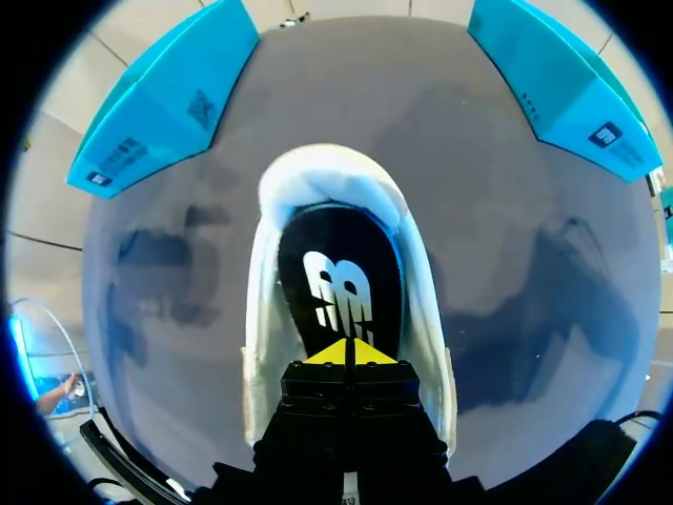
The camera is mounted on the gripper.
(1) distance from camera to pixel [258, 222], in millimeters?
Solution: Estimated at 189 millimeters.
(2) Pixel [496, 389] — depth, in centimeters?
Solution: Close to 15.2 centimeters.
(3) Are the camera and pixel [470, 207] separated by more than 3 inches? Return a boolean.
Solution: true
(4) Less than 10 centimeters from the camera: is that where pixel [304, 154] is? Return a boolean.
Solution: true
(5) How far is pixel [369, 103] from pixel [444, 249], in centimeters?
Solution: 16.9 centimeters
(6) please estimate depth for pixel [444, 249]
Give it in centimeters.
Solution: Estimated at 17.1 centimeters.
